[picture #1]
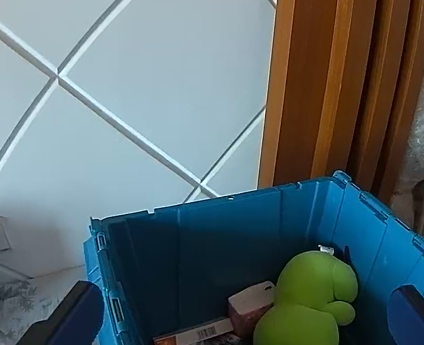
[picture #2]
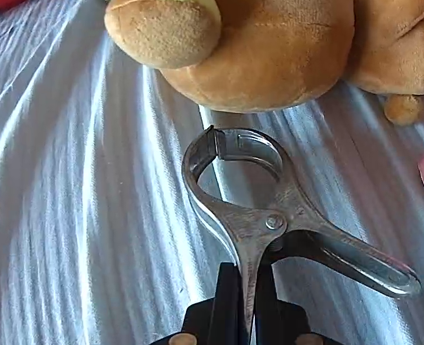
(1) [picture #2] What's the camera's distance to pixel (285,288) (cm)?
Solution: 14.5
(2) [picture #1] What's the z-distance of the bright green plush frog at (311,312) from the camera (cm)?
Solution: 44.6
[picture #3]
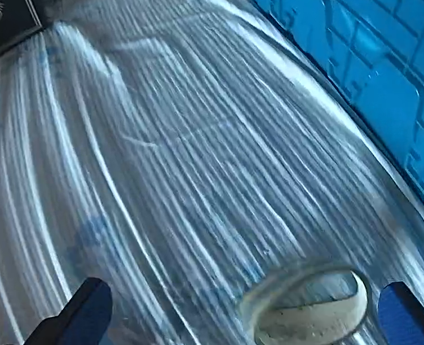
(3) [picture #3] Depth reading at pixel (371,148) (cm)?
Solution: 35.4
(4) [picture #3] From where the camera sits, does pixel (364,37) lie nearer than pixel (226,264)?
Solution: Yes
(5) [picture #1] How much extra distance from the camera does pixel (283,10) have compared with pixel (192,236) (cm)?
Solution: 13.4
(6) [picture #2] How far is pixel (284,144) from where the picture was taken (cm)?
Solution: 18.6
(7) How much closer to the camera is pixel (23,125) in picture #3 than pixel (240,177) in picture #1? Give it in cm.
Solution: 47.1
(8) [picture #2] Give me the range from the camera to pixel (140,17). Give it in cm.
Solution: 10.5
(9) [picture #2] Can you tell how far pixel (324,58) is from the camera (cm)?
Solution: 13.0
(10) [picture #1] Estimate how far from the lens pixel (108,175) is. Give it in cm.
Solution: 70.6
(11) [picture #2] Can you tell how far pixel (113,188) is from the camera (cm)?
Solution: 17.7
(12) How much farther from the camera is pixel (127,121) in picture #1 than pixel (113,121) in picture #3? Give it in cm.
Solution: 27.2
